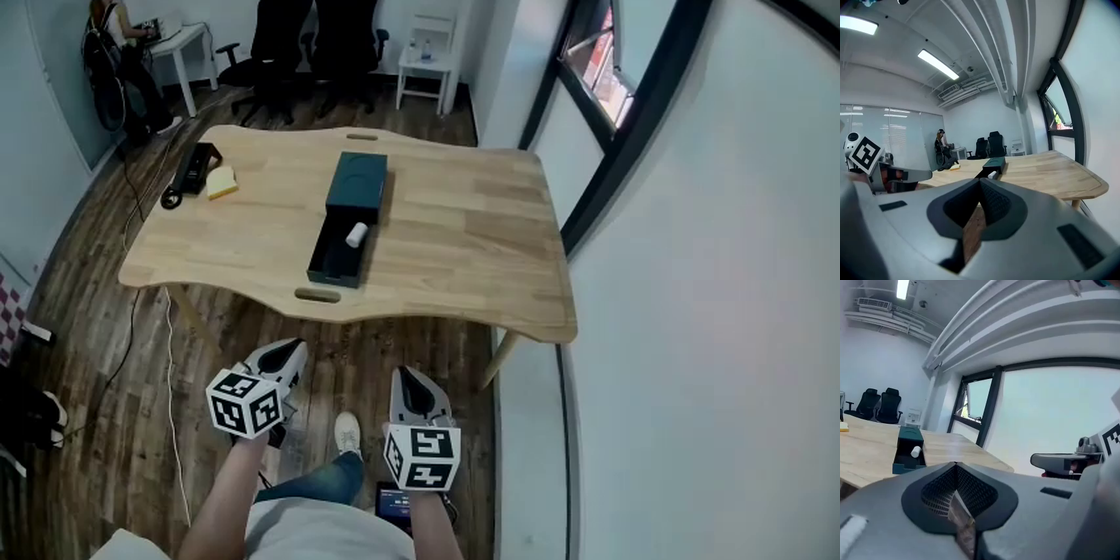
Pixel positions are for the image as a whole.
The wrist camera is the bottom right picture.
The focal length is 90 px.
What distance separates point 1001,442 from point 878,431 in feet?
4.203

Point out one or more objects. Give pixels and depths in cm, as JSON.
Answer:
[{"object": "box", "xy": [909, 440], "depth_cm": 44.1}, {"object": "white cylinder", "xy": [916, 453], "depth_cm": 38.7}]

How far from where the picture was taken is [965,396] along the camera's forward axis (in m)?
2.131

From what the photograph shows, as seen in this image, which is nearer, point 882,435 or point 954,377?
point 882,435

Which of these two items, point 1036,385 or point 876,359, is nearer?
point 1036,385

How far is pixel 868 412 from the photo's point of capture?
3.931ft

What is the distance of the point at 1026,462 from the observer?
971 millimetres

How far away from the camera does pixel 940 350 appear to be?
6.807 ft

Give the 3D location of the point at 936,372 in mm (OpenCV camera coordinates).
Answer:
(-1088, -1233, 2117)

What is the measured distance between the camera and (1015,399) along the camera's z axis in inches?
46.74

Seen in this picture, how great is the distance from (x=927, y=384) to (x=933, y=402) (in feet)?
2.139

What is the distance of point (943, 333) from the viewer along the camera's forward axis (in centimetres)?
96.1

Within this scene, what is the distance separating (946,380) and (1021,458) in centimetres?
203.8

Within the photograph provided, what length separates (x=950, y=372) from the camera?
1.879 metres

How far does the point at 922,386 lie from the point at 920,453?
2.632 m

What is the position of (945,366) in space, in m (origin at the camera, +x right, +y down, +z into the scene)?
(-0.821, -1.366, 2.100)

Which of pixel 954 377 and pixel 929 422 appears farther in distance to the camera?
pixel 929 422

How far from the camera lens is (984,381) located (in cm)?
166.8
